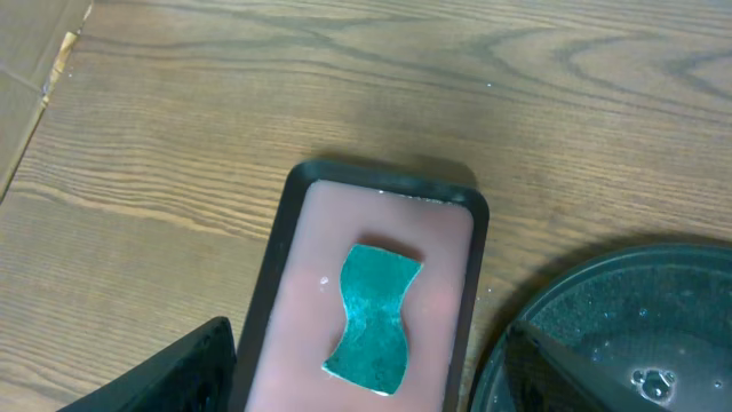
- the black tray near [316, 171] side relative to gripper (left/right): Left
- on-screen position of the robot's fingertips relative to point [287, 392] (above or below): Above
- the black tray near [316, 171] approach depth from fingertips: 28.8 cm
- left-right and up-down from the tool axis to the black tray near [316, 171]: Left 5.4 cm, down 6.3 cm
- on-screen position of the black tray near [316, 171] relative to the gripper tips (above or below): Above
